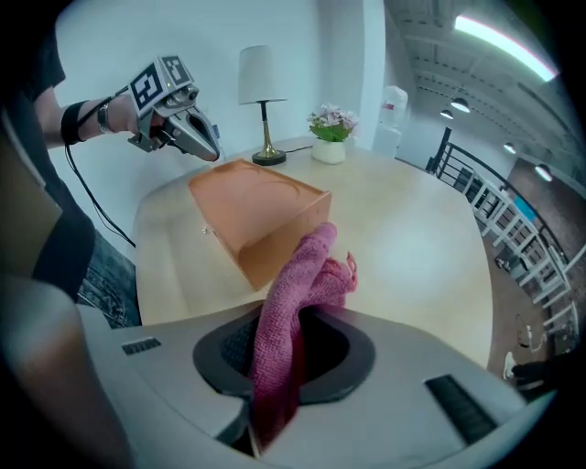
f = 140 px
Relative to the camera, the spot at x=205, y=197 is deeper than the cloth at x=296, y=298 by 0.127 m.
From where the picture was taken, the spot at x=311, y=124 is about 0.415 m away.
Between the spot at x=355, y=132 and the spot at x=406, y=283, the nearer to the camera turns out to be the spot at x=406, y=283.
